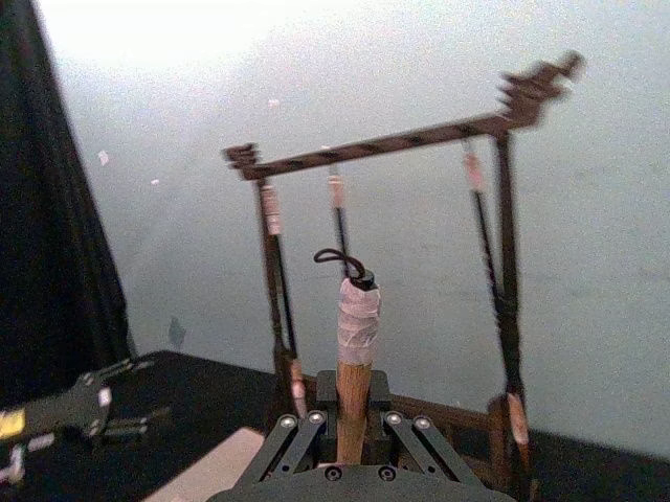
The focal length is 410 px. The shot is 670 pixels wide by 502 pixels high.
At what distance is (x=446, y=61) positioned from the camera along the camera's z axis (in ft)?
1.486

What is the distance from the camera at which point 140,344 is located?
3.368 ft

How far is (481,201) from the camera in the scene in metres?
0.297

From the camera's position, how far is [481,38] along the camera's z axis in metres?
0.427

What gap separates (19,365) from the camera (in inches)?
35.06

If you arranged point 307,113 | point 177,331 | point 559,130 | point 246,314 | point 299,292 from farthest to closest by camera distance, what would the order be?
point 177,331 > point 246,314 > point 299,292 > point 307,113 > point 559,130

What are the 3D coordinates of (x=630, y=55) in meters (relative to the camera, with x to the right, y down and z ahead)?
(0.263, -0.173, 0.361)

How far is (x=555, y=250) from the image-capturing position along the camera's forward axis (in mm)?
431

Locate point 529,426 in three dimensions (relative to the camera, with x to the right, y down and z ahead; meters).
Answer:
(0.235, 0.209, 0.488)

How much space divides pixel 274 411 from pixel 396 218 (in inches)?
10.89

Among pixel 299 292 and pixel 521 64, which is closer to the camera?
pixel 521 64

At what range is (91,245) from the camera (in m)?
0.985

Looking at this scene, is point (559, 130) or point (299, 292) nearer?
point (559, 130)

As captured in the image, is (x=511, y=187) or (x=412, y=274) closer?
(x=511, y=187)

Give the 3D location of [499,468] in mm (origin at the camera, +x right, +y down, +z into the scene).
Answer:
(133, 172, 324)

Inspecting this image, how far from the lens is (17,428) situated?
0.377 metres

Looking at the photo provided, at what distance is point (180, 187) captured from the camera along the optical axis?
78.6 cm

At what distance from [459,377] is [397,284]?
0.142 m

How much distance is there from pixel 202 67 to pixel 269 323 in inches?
17.57

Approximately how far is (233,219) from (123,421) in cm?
39.1

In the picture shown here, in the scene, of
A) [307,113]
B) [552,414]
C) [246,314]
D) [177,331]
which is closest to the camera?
[552,414]

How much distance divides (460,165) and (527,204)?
0.277ft

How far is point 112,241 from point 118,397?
0.417 metres
